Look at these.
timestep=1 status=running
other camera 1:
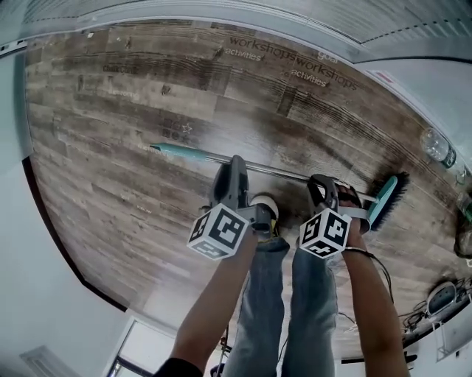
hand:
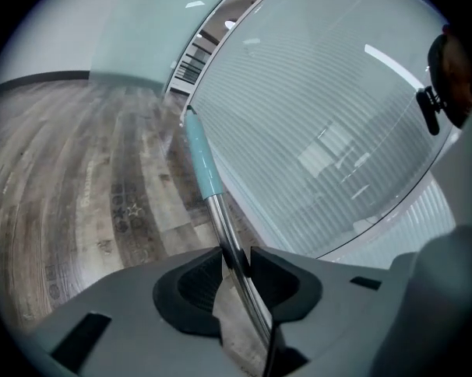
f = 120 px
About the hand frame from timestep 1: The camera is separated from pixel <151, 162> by fifteen inches.
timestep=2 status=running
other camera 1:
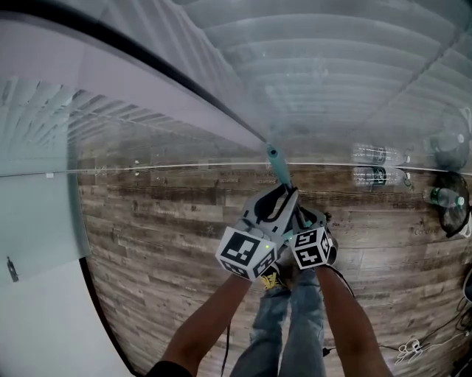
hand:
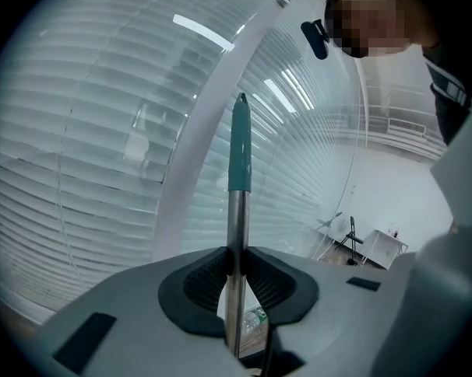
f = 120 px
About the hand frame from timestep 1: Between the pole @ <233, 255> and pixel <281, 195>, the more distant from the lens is pixel <281, 195>.
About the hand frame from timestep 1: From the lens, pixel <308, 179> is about fourteen inches away.
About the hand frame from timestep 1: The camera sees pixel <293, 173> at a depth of fifteen inches.
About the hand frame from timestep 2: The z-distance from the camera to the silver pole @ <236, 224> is four inches.
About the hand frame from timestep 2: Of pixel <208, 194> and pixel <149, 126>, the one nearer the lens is pixel <149, 126>.
